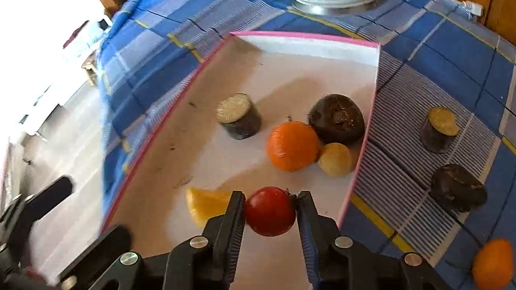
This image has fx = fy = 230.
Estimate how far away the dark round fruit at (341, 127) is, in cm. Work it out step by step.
True size ≈ 4.7 cm
Edge pixels: (321, 98), (354, 145)
Size in the image = sqrt((354 - 321)^2 + (145 - 98)^2) = 57 px
Depth = focal length * true size / size in the image = 230 * 4.7 / 57 = 19.0 cm
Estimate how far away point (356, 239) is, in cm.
15.1
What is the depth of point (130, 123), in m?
0.280
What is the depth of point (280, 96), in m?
0.236
